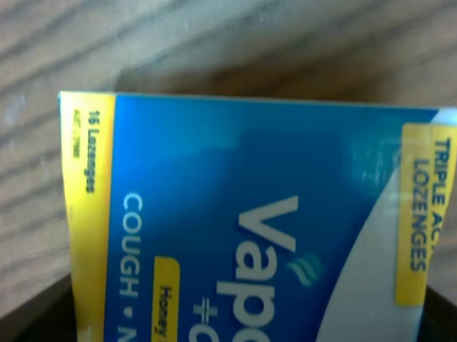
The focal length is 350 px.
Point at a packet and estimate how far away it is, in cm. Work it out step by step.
Position in the image: (257, 205)
Opposite edges: (68, 216), (441, 227)
Size in pixels = √((441 - 68)² + (227 - 216)²) = 373 px
Physical size ≈ 7.4 cm
Distance = focal length · physical size / size in pixels = 350 · 7.4 / 373 = 6.9 cm
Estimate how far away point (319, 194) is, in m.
0.065
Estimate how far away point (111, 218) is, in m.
0.071
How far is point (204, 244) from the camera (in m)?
0.068
